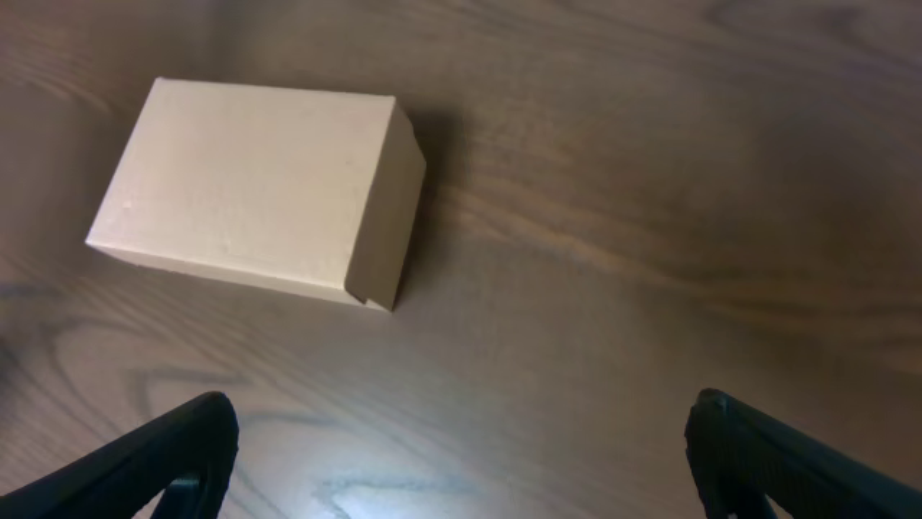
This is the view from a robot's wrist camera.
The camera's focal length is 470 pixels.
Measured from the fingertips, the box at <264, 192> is 259 millimetres away.
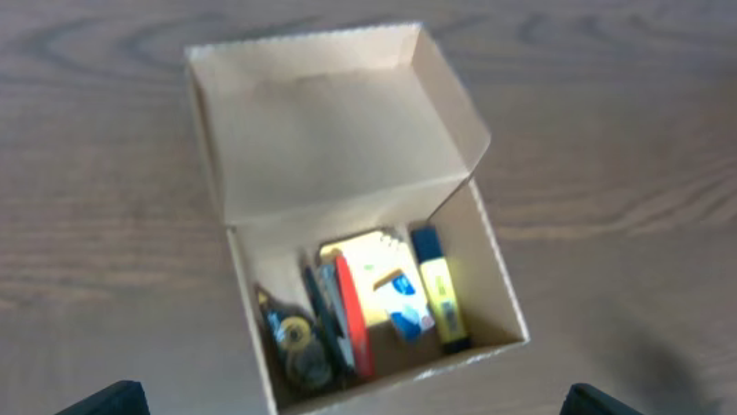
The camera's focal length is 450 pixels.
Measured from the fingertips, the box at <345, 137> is 287 millimetres away.
